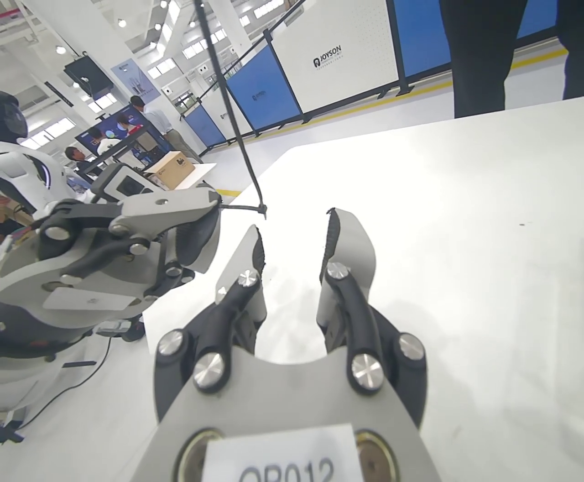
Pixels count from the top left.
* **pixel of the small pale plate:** Can't see any small pale plate.
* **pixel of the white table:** (456, 205)
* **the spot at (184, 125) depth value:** 14.2 feet.
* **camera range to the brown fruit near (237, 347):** Not in view.
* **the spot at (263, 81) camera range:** 9.4 feet.
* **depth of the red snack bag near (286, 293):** Red snack bag not found.
